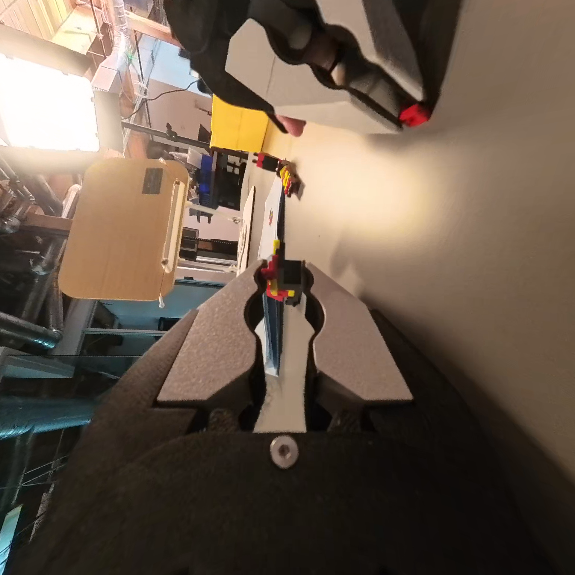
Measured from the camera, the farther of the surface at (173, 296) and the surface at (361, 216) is the surface at (173, 296).
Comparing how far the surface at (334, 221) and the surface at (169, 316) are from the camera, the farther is the surface at (169, 316).
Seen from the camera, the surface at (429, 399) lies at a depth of 0.064 m.
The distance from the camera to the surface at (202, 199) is 2.567 m.
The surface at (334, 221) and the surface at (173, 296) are 4.762 m apart.
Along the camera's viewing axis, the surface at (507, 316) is 0.067 m out.
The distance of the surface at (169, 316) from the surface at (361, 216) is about 5.236 m.
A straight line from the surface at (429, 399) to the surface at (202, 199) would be 2.844 m long.
